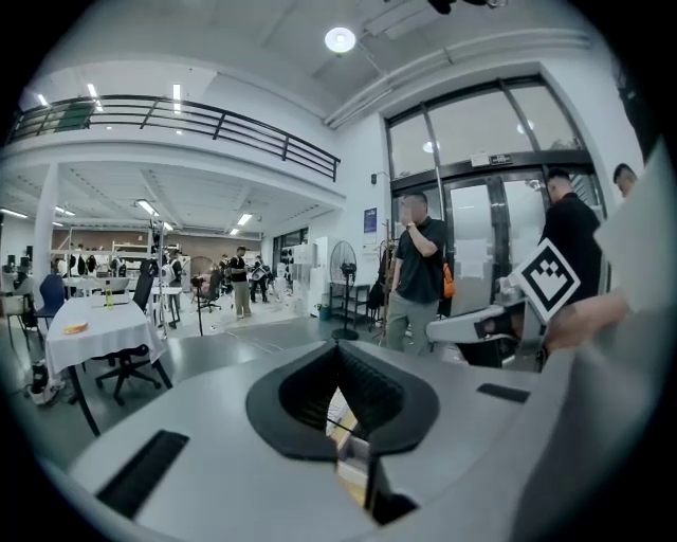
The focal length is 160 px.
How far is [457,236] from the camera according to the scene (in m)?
2.035

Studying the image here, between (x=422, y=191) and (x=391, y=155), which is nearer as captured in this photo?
(x=422, y=191)

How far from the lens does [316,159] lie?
313.6 centimetres

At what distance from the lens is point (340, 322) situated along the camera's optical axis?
288.8cm

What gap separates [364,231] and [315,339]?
2074 mm

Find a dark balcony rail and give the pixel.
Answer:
(179, 111)

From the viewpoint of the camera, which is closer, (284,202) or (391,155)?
(391,155)

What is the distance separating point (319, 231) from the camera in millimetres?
4002

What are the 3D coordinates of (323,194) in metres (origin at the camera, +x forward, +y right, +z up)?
(3.021, -0.249, 1.421)

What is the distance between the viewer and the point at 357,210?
10.197 ft

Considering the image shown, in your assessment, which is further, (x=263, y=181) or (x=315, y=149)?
(x=315, y=149)

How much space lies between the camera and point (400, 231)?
2.763 m

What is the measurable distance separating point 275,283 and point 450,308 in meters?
4.757

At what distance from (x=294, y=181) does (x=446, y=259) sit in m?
2.843

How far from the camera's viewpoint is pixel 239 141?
78.81 inches

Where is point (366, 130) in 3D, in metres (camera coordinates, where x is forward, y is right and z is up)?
(2.886, 0.687, 2.995)

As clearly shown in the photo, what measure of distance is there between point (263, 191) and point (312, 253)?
5.652 ft

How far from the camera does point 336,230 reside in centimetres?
354.1
